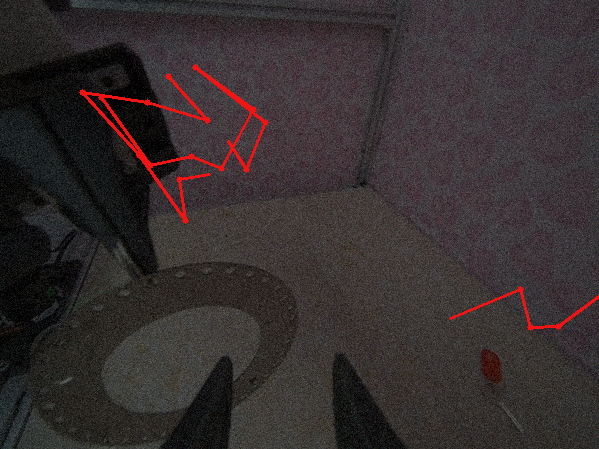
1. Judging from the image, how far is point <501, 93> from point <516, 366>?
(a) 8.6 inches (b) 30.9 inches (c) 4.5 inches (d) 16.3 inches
d
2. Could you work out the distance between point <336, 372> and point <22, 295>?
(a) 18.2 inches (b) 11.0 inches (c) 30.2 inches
a
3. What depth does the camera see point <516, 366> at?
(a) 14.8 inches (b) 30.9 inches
a
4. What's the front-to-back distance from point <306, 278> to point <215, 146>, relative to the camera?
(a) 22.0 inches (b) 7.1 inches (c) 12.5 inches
b
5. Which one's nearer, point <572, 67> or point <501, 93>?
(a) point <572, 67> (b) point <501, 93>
a
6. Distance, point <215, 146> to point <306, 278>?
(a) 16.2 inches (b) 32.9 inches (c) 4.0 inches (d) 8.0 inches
a
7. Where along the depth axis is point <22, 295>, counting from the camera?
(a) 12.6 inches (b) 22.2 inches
a
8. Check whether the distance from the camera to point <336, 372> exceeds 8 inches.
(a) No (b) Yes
a
